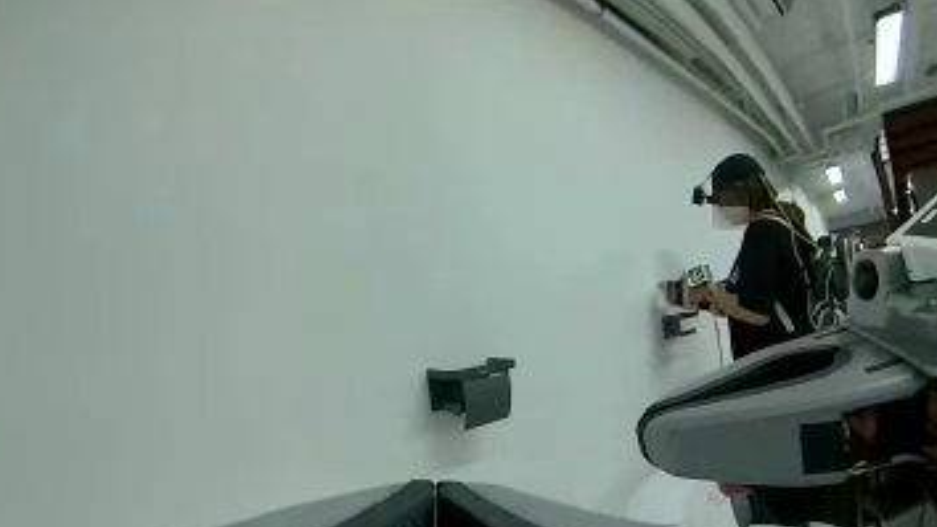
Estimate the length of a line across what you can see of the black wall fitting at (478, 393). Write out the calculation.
Actual size ≈ 17.8 cm
Endpoints: (427, 393), (509, 393)
Size in pixels = 509 − 427 = 82 px
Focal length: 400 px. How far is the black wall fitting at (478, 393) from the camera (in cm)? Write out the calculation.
Distance from the camera = focal length × actual size ÷ size in pixels = 400 × 17.8 ÷ 82 = 86.8 cm
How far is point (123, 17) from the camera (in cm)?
61.5
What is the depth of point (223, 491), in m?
0.618
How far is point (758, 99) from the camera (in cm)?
225.2
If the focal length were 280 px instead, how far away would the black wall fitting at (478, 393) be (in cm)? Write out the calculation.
Distance from the camera = focal length × actual size ÷ size in pixels = 280 × 17.8 ÷ 82 = 60.8 cm
